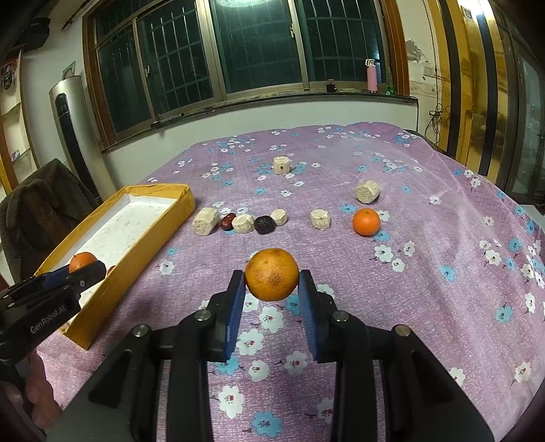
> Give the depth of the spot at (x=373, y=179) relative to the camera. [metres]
0.303 metres.
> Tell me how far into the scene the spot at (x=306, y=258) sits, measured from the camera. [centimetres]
21.8 centimetres.
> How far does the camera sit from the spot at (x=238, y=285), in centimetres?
9.9 centimetres.
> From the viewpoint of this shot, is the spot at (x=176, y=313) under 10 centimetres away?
No.
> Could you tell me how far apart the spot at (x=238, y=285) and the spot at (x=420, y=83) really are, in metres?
1.584 metres.
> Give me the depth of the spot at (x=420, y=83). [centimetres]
86.8 centimetres.
